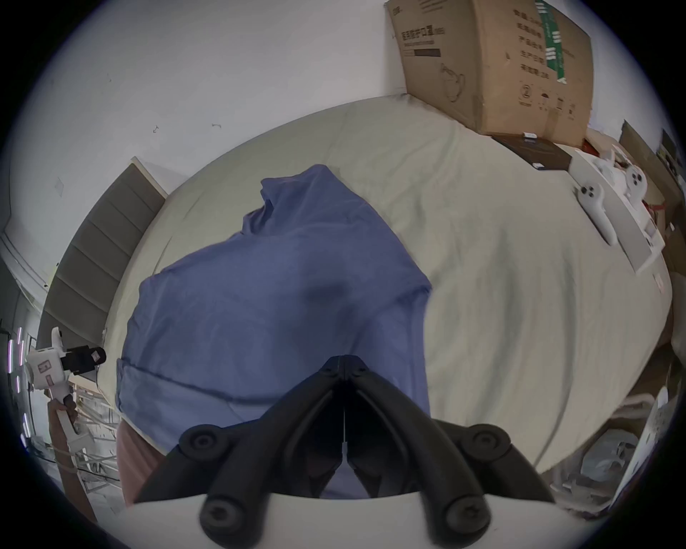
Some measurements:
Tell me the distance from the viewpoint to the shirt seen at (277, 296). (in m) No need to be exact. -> about 0.25m
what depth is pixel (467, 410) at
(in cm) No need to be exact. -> about 13cm
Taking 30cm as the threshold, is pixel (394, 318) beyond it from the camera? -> no
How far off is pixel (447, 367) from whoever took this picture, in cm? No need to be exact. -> about 16cm
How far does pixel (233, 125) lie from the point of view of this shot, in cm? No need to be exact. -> about 73cm
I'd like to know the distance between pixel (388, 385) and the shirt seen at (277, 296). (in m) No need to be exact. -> about 0.21m
